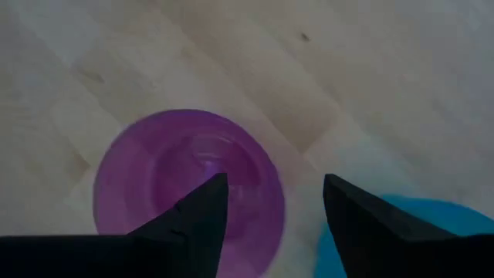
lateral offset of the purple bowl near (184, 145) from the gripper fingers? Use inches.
Left: 2.3 in.
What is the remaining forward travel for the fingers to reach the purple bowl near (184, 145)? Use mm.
81 mm.
